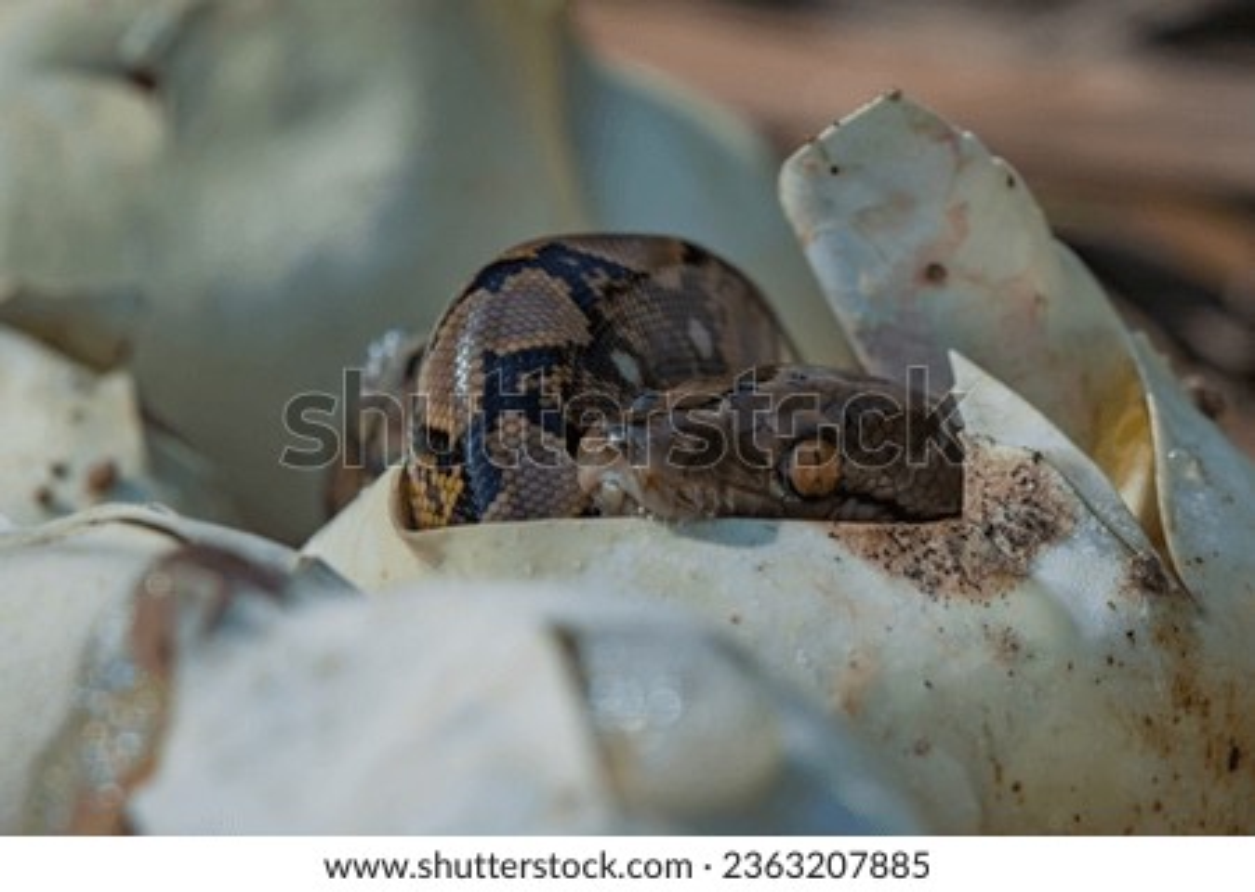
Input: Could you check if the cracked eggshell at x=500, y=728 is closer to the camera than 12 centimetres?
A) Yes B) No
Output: B
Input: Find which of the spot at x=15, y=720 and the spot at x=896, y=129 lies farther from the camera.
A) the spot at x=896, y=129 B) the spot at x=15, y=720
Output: A
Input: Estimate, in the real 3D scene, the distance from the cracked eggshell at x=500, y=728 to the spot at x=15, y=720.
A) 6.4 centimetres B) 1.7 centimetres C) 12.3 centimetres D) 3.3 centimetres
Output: A
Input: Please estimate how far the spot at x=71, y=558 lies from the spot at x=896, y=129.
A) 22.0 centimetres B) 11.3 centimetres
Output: B
